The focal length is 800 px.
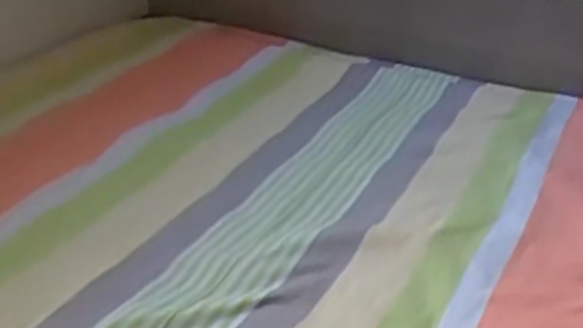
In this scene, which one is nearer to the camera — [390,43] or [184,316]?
[184,316]

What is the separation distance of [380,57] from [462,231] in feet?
1.73

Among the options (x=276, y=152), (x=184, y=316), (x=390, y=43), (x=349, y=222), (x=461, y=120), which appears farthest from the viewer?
(x=390, y=43)

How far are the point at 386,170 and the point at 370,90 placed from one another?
0.23 metres

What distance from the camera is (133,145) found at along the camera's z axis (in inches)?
37.45

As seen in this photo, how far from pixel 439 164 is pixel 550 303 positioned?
0.27 metres

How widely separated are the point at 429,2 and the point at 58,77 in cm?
59.5

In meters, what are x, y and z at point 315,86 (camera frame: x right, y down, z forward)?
(0.035, -0.108, 1.140)

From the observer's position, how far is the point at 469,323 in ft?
2.27

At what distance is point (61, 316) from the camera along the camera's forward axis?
662 mm

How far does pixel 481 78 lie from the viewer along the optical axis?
3.995 feet

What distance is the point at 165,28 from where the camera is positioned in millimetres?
1345

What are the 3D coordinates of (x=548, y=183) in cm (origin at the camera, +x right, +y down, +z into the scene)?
(29.9, 2.1, 90.4)

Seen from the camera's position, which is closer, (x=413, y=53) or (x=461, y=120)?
(x=461, y=120)

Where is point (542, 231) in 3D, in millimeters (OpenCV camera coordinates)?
(266, 71, 824)

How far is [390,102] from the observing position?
111.0cm

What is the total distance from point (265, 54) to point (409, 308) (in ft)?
2.03

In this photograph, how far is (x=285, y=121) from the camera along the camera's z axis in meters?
1.05

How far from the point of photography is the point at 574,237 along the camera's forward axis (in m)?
0.82

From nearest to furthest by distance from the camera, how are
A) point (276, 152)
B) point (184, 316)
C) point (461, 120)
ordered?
1. point (184, 316)
2. point (276, 152)
3. point (461, 120)

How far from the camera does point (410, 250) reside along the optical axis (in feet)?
2.59

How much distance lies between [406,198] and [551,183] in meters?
0.19

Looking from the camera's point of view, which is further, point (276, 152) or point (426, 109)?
point (426, 109)
